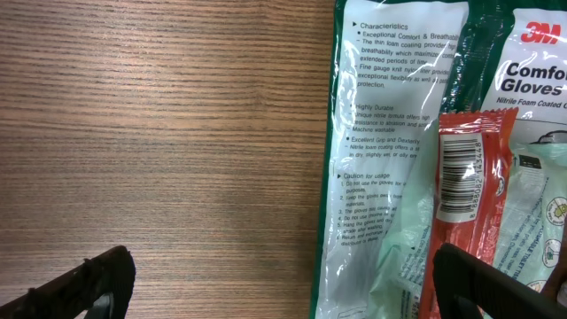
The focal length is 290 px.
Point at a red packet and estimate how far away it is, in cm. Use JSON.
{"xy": [475, 154], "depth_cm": 10.0}
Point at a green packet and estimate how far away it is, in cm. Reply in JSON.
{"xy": [526, 258], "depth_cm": 12.6}
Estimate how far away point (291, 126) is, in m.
0.146
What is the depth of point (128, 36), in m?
0.132
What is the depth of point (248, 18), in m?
0.133
